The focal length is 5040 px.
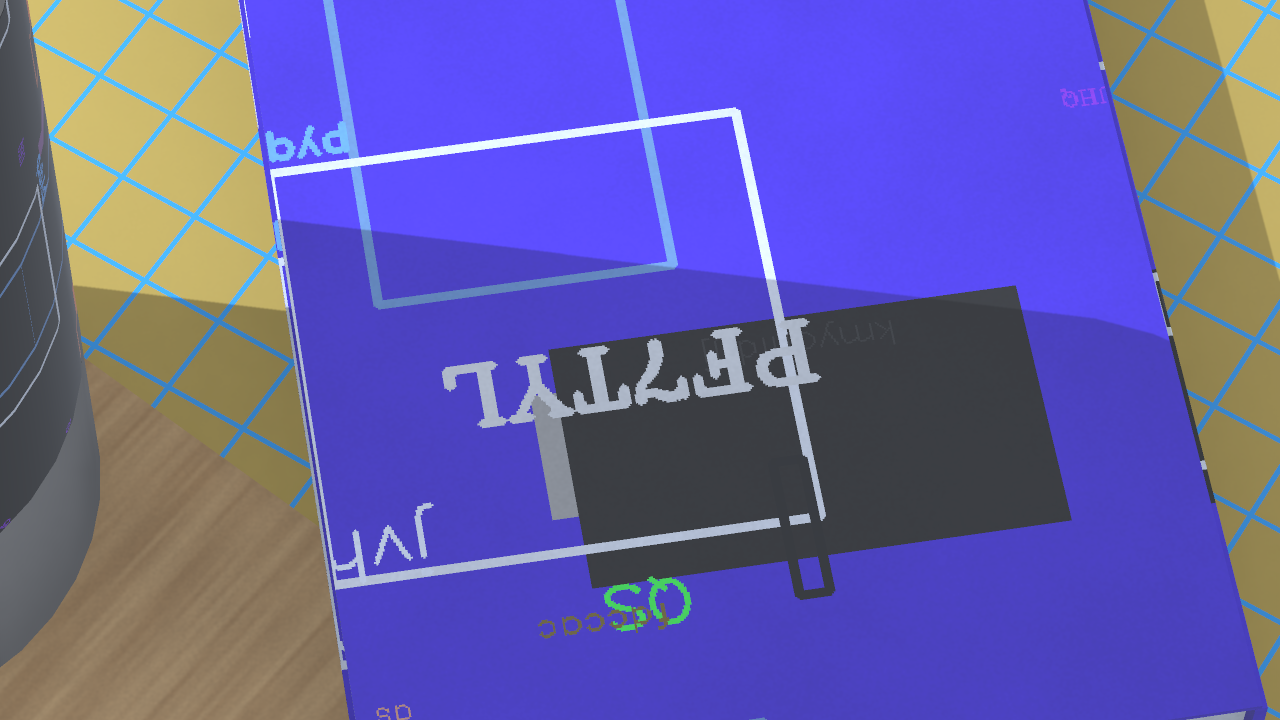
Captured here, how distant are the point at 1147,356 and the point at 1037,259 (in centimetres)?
2.5

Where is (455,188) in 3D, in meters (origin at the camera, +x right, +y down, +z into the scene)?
(-0.030, -0.028, 0.823)

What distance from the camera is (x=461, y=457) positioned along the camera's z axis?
0.798 m

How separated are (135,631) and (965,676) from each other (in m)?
0.136

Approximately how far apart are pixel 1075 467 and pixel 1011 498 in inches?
0.47

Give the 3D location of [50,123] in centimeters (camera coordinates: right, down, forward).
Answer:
(-10.1, -4.1, 86.3)

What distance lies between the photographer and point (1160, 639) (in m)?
0.784

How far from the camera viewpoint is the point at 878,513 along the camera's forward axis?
79.5 centimetres

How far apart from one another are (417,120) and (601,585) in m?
0.091

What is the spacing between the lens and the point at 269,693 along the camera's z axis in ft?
2.656

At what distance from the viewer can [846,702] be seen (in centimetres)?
77.8

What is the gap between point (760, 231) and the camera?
82.0 cm

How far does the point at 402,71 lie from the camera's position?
0.835 m

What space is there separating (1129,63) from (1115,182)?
52 mm

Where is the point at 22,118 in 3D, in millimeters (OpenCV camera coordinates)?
(-87, -34, 713)

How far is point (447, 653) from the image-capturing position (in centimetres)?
78.1

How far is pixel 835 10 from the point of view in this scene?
842mm

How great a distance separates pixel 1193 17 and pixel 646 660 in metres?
0.172
